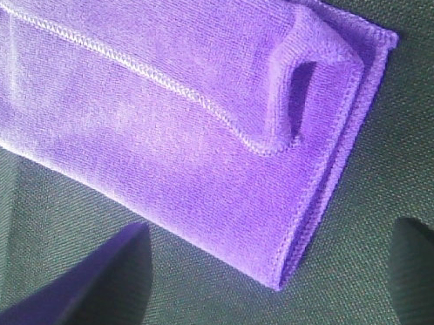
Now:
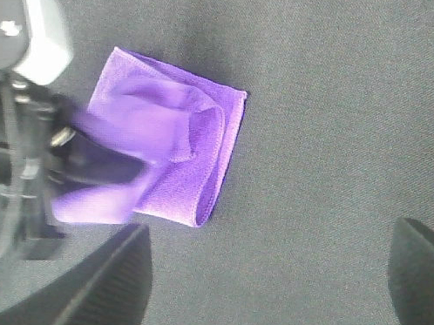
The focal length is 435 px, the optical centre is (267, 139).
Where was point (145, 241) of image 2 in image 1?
on the gripper
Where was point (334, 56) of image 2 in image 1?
out of view
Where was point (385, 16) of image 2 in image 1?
out of view
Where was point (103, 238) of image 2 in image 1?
out of view
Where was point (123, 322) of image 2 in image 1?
on the gripper
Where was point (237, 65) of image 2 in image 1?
out of view
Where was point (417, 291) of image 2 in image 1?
on the gripper
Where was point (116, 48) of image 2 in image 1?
out of view
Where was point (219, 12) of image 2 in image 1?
out of view
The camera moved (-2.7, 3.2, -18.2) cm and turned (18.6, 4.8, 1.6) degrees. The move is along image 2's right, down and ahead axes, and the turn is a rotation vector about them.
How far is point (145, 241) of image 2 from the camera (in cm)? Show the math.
Same point in image 1: it moves with the camera, so can't triangulate
Depth ~ 11.4 cm
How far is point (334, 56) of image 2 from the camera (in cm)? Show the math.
Same point in image 1: out of view, so can't triangulate
Depth ~ 36.1 cm
